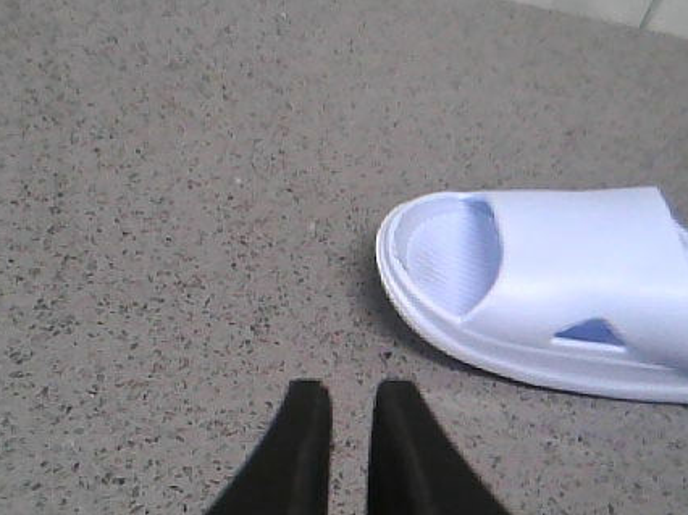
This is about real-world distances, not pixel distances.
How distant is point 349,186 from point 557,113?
16.5 cm

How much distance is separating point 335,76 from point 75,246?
0.632 ft

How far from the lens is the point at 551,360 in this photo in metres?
0.323

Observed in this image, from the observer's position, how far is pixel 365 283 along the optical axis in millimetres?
355

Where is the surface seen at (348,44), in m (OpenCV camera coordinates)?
(0.002, -0.132, 0.485)

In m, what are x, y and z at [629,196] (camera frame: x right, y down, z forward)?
(0.127, -0.027, 0.352)

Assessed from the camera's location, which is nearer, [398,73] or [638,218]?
[638,218]

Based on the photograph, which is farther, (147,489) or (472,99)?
(472,99)

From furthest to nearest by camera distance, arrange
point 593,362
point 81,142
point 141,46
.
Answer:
1. point 141,46
2. point 81,142
3. point 593,362

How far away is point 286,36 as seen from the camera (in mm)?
476

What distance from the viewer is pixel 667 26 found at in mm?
595

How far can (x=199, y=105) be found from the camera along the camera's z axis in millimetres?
413

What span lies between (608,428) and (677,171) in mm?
206

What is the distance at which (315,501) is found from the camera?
0.083 meters

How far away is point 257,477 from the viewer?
8.6 centimetres

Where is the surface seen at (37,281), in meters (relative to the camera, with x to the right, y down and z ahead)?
(-0.120, 0.009, 0.317)

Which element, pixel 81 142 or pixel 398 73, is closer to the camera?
pixel 81 142

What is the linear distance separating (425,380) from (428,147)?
15.4 cm

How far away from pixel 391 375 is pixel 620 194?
0.133 metres

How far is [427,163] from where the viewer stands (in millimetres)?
422

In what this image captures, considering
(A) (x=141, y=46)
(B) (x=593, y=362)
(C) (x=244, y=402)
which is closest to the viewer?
(C) (x=244, y=402)

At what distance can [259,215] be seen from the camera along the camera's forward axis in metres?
0.368

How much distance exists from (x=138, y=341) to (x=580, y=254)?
0.179m
